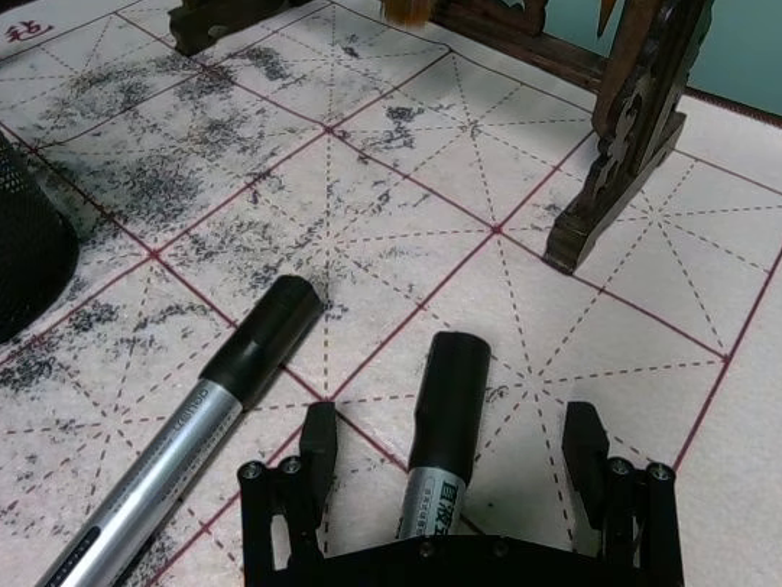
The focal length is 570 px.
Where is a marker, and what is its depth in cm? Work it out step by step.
Position in the image: (236, 376)
Edges: (163, 426), (205, 459)
Size in pixels = √((205 − 163)² + (459 − 426)²) = 53 px
Real size ≈ 1.6 cm
Distance from the camera = focal length × real size / size in pixels = 570 × 1.6 / 53 = 17.2 cm
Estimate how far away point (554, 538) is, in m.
0.163
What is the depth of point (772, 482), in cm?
17.3
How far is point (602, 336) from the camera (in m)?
0.207
